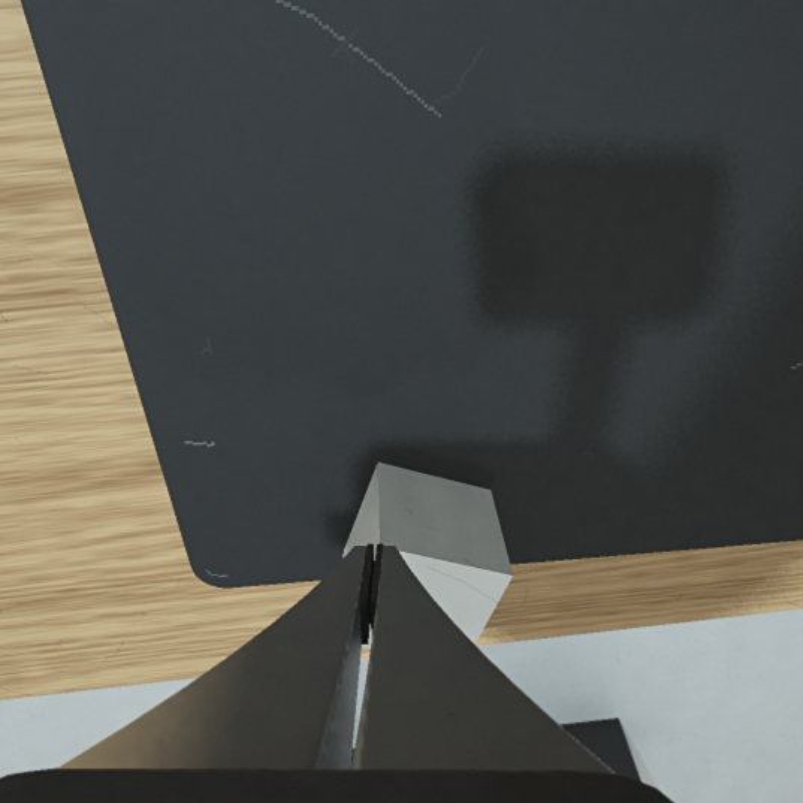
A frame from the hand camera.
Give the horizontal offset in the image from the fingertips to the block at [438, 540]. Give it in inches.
0.6in right
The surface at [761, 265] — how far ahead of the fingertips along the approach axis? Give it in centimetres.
5.7cm
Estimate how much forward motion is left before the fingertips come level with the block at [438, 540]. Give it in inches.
1.2in
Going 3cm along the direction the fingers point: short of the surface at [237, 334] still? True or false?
true
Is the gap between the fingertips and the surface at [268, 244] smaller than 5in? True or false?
true
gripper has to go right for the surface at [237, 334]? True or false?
false
